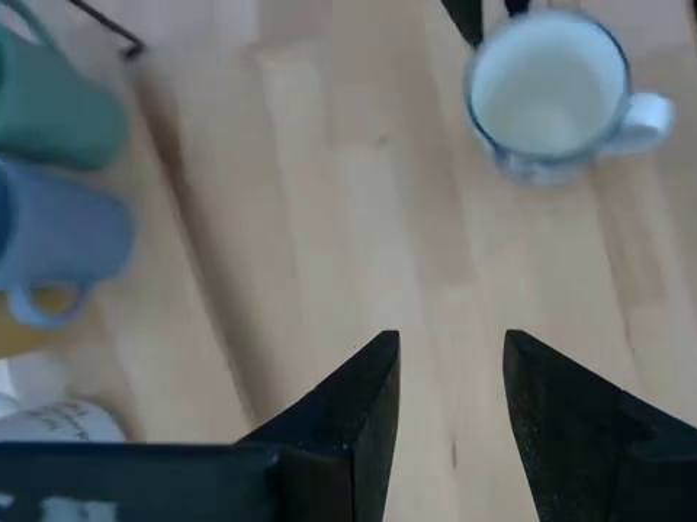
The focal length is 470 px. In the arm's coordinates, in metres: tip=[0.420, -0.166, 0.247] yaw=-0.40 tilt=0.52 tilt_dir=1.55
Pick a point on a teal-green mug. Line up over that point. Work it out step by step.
Teal-green mug: at (22, 108)
Spot straight below the gripper: (490, 333)
Offset right in the image ~ -0.285 m
Offset up in the image ~ 0.145 m
Image right, in the arm's axes = (cos(yaw), sin(yaw)) = (cos(-0.40), sin(-0.40)) = (0.921, -0.389)
Image up, in the arm's axes = (-sin(yaw), cos(yaw)) = (0.389, 0.921)
Move = offset right * image right + offset up * image up = -0.285 * (0.921, -0.389) + 0.145 * (0.389, 0.921) = (-0.206, 0.244) m
Target = tip + move = (0.420, -0.166) + (-0.206, 0.244) = (0.214, 0.078) m
Distance to move = sqrt((-0.206)**2 + 0.244**2) = 0.319 m
Lined up before moving (within 0.02 m)? 0.319 >= 0.02, so no
